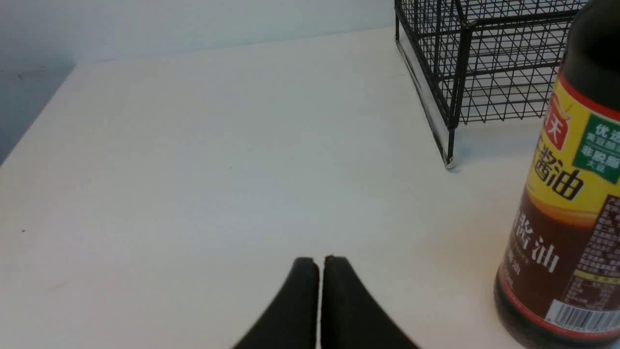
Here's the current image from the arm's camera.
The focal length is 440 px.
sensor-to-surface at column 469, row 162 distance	349 mm
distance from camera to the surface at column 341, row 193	335 mm
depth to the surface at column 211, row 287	282 mm
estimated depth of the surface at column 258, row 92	463 mm
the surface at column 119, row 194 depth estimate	359 mm
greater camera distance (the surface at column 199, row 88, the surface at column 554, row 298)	The surface at column 199, row 88
